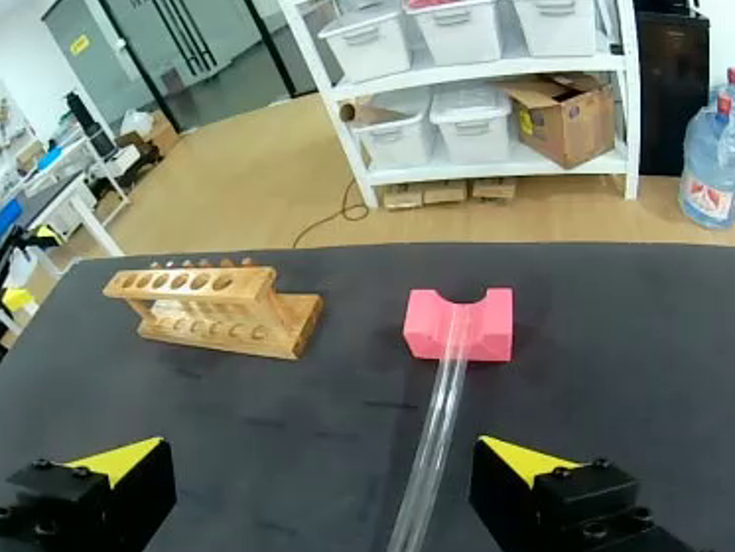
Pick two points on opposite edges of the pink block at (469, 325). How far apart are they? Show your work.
Actual size ~ 8.0 cm
Edge pixels: (404, 325), (511, 325)
Size in the image = 511 - 404 = 107 px
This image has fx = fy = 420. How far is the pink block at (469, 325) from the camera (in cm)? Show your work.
Distance from the camera = focal length * actual size / size in the image = 420 * 8.0 / 107 = 31.4 cm
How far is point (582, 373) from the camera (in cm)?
26.8
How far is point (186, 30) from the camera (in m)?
3.097
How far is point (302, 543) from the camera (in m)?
0.259
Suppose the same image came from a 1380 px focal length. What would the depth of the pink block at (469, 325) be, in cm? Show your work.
Distance from the camera = focal length * actual size / size in the image = 1380 * 8.0 / 107 = 103.2 cm
